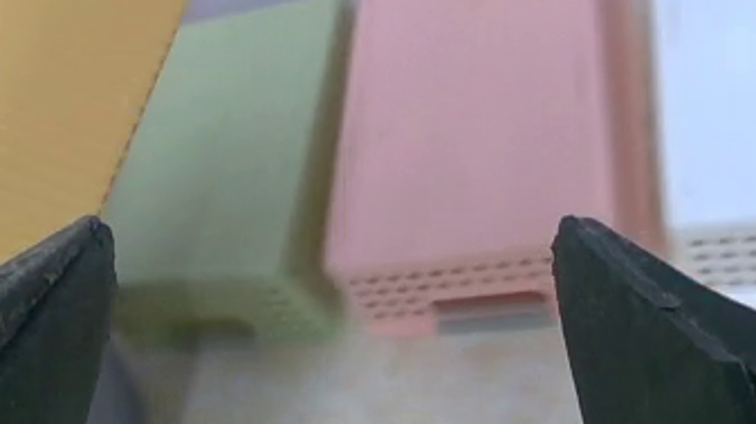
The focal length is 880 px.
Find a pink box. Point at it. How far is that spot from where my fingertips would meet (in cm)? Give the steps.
Where the fingertips would meet: at (339, 232), depth ≈ 14.9 cm
Pink box: at (487, 106), depth ≈ 59.9 cm
Ahead = object depth − fingertip depth = 59.9 − 14.9 = 45.0 cm
Right of the fingertips ≈ 9.0 cm
Down from the fingertips ≈ -2.4 cm
Straight-line distance = √(ahead² + right² + down²) = √(45.0² + 9.0² + (-2.4)²) = 46.0 cm
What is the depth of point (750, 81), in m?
0.52
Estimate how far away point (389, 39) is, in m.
0.68
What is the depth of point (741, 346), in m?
0.09
